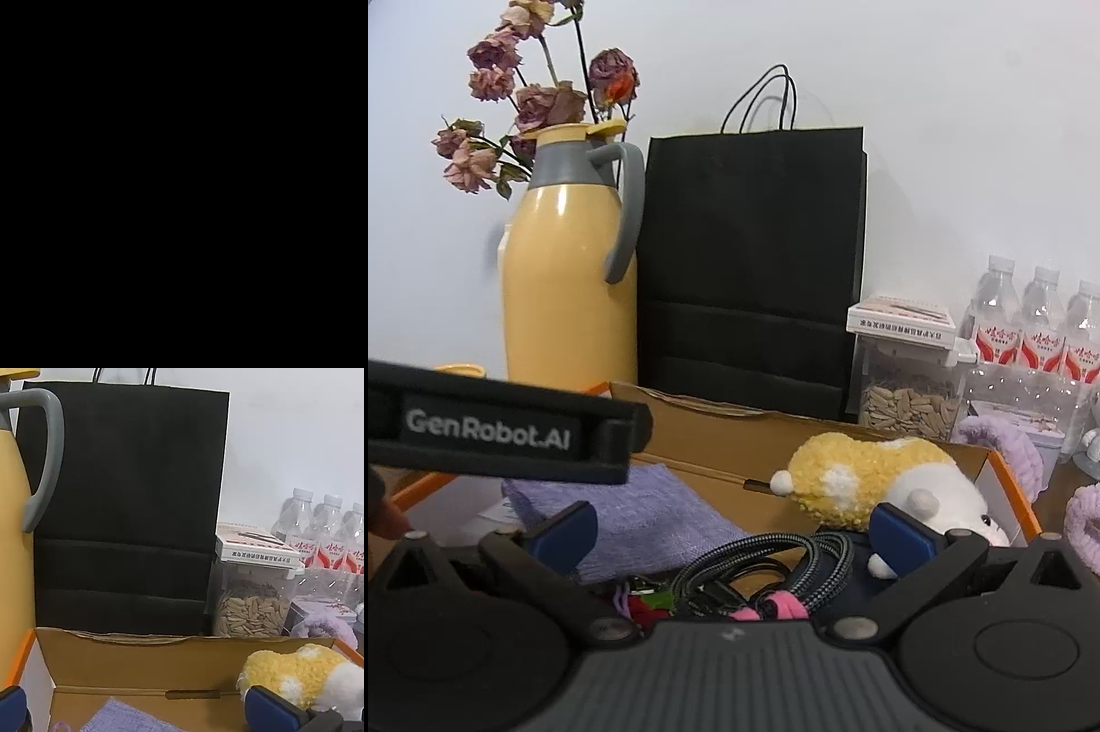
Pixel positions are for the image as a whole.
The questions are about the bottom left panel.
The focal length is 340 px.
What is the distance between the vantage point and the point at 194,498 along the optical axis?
41.2 centimetres

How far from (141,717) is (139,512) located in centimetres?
24.4

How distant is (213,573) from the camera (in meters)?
0.464

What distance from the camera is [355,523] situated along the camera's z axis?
55.7cm

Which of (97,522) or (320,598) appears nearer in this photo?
(97,522)

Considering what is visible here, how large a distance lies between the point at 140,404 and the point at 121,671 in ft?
0.996

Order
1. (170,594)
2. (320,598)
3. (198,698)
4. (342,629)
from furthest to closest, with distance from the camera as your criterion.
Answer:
1. (320,598)
2. (170,594)
3. (342,629)
4. (198,698)

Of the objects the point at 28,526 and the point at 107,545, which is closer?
the point at 28,526

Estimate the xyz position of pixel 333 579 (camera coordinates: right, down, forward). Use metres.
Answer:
(0.261, 0.042, 0.547)

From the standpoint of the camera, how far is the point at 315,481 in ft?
1.826

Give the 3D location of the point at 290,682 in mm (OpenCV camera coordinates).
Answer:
(88, 99, 245)

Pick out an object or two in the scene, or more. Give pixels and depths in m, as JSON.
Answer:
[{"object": "black paper bag", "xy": [130, 504], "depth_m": 0.411}, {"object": "open cardboard box", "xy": [120, 661], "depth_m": 0.309}, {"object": "seed jar", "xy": [249, 605], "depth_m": 0.441}]

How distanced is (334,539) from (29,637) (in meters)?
0.485

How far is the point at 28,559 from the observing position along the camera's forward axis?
300 millimetres

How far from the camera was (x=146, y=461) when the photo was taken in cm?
40.2

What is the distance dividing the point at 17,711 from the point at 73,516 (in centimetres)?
31.9

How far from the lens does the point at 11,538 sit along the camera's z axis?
0.269 meters

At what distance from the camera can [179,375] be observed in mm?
483
